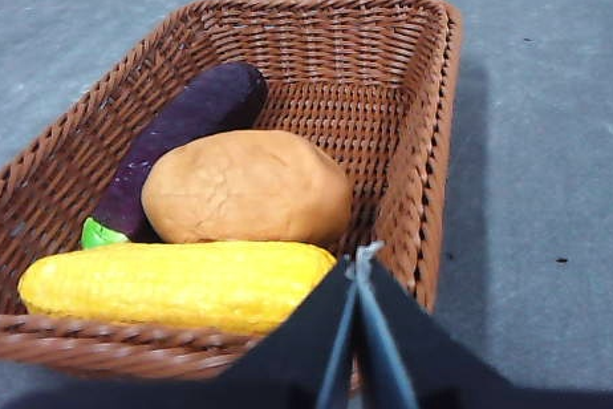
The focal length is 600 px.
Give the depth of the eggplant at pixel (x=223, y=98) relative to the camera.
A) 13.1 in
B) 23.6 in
A
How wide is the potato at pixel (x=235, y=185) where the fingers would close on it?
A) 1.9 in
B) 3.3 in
A
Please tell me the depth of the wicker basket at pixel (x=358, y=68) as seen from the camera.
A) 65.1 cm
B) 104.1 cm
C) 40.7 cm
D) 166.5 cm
C
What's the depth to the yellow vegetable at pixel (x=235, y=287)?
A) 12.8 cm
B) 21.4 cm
B
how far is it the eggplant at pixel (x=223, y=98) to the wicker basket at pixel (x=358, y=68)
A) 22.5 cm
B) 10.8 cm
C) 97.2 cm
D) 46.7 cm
B
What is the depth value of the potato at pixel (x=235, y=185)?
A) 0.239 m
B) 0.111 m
A
